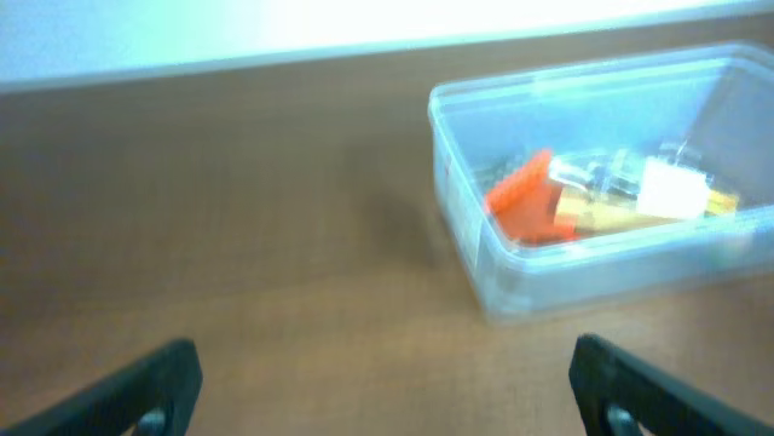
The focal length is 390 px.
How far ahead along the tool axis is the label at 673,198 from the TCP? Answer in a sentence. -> The gripper's remaining advance to be level with the label at 673,198 is 0.231 meters.
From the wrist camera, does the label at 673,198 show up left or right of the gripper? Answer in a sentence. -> The label at 673,198 lies to the gripper's right.
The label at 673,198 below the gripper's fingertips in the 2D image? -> No.
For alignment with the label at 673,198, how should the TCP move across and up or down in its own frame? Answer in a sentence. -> To line the gripper up with the label at 673,198 in its own frame, it should move 0.239 meters to the right and 0.056 meters down.
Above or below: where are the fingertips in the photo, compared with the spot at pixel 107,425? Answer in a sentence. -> The fingertips appear above the spot at pixel 107,425 in the photo.
